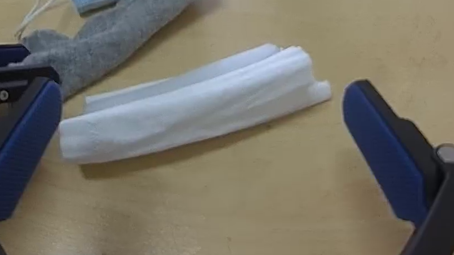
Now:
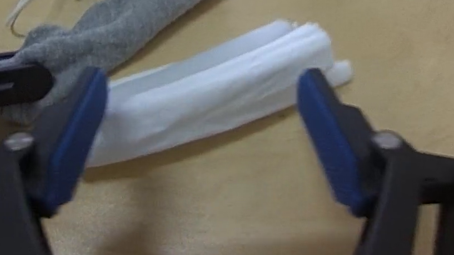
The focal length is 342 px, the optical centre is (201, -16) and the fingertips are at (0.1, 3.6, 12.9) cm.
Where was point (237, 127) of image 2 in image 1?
[226, 134]
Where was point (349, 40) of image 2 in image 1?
[329, 63]
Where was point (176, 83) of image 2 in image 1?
[175, 91]
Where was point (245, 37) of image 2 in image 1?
[238, 56]
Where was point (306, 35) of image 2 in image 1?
[290, 55]
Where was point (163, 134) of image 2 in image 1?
[161, 135]
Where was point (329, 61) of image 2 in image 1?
[309, 80]
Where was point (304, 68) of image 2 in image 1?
[290, 83]
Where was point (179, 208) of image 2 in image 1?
[171, 204]
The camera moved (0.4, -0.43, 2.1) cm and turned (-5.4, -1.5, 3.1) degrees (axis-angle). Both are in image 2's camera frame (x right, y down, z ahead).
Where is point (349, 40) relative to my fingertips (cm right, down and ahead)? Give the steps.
In image 1: (329, 63)
Lens distortion: too large to triangulate
Estimated depth: about 16.5 cm
Right of the camera: about 7.7 cm
Down from the camera: about 2.9 cm
From the fingertips = (right, down, depth) - fingertips = (7.7, 2.9, 16.5) - (0.1, 3.6, 12.9) = (7.6, -0.7, 3.6) cm
Between the fingers? no
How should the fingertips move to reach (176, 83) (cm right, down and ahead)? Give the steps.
In image 1: (175, 91)
Lens distortion: too large to triangulate
Estimated depth: about 12.5 cm
Right of the camera = (x - centre x) * depth / focal length = (176 - 201) * 12.5 / 342 = -0.9 cm
Down from the camera = (y - centre y) * depth / focal length = (83 - (-16)) * 12.5 / 342 = 3.6 cm
From the fingertips = (right, down, depth) - fingertips = (-0.9, 3.6, 12.5) - (0.1, 3.6, 12.9) = (-1.0, 0.0, -0.4) cm
Between the fingers? yes
